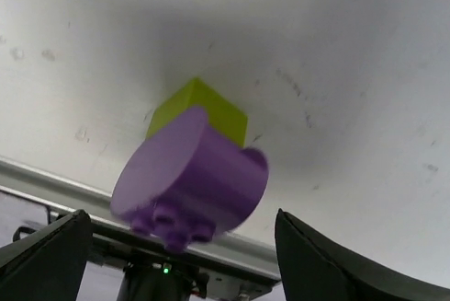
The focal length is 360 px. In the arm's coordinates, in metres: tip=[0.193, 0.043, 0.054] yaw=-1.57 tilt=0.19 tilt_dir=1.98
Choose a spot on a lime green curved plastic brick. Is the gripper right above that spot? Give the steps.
Lime green curved plastic brick: at (229, 121)
Going straight down, the gripper lands at: (203, 130)
Gap right in the image: about 0.013 m
Gap up in the image: about 0.022 m
Image right, in the arm's axes = (cos(yaw), sin(yaw)) = (cos(-1.57), sin(-1.57)) = (0.001, -1.000)
Image up, in the arm's axes = (-sin(yaw), cos(yaw)) = (1.000, 0.001)
Move = gap right * image right + gap up * image up = 0.013 * (0.001, -1.000) + 0.022 * (1.000, 0.001) = (0.022, -0.013) m
Goal = tip + move = (0.193, 0.043) + (0.022, -0.013) = (0.215, 0.030) m
Distance to move = sqrt(0.022^2 + (-0.013)^2) = 0.026 m
Lined up (within 0.02 m)? 0.026 >= 0.02, so no
